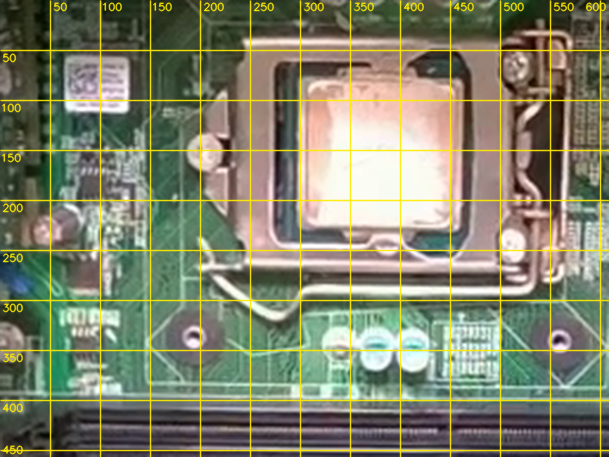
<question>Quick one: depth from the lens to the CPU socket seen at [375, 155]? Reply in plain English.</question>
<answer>Depth: 7.3 inches.</answer>
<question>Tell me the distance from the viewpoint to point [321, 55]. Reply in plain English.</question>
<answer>Close to 7.3 inches.</answer>
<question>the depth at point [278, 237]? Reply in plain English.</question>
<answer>Roughly 7.4 inches.</answer>
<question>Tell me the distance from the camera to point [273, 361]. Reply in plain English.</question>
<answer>It's roughly 7.6 inches from the lens.</answer>
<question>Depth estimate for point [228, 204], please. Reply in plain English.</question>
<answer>About 7.5 inches.</answer>
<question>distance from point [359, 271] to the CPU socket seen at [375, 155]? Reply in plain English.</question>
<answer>Roughly 0.9 inches.</answer>
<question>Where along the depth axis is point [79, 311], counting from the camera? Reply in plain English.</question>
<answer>7.7 inches.</answer>
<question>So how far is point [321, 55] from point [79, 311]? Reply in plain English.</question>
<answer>It's about 2.8 inches.</answer>
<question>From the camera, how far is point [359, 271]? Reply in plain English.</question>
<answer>Estimated at 7.4 inches.</answer>
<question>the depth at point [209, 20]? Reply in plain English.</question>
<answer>7.5 inches, roughly.</answer>
